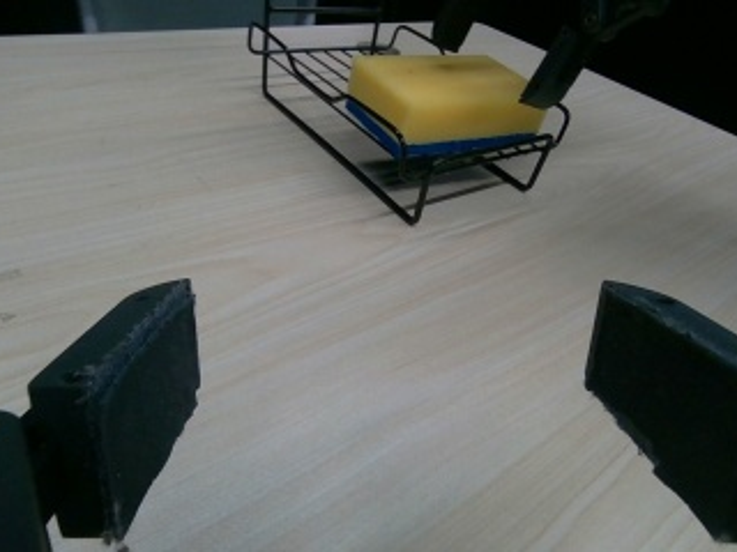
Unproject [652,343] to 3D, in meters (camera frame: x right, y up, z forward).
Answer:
(0.046, -0.011, 0.083)

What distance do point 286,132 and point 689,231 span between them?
29.4 cm

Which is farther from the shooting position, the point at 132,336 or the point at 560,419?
the point at 560,419

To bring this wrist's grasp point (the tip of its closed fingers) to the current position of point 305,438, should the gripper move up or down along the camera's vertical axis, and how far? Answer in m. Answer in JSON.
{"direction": "down", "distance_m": 0.054}

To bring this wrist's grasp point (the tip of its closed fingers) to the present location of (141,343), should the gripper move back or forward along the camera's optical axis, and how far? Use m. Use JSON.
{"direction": "back", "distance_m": 0.040}

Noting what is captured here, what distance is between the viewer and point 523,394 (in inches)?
8.69

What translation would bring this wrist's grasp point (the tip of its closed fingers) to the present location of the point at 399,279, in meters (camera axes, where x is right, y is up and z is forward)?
(0.011, 0.006, 0.150)

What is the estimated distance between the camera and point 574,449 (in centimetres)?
20.4

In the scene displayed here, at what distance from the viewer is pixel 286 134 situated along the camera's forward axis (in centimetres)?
36.1

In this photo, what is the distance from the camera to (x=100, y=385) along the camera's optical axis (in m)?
0.063

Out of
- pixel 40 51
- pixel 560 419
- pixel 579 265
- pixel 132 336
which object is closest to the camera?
pixel 132 336

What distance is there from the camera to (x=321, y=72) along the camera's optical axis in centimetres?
45.7

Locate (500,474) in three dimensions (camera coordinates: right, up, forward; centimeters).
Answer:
(5.0, -7.5, 19.0)

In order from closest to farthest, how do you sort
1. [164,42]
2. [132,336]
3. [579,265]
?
[132,336] < [579,265] < [164,42]

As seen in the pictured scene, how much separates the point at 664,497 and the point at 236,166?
0.280 m

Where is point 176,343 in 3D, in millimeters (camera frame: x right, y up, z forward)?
(-34, -12, 86)

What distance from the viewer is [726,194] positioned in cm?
41.1

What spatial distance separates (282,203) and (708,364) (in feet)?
0.824

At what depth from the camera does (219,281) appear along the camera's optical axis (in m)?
0.239

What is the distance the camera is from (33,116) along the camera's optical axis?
1.056ft

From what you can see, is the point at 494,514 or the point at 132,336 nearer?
the point at 132,336

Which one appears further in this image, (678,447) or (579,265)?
(579,265)

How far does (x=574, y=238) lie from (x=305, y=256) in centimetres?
17.6

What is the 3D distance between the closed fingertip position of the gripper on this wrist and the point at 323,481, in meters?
0.093

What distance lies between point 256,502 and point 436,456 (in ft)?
0.224

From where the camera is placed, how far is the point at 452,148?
30.3cm

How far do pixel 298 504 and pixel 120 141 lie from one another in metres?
0.261
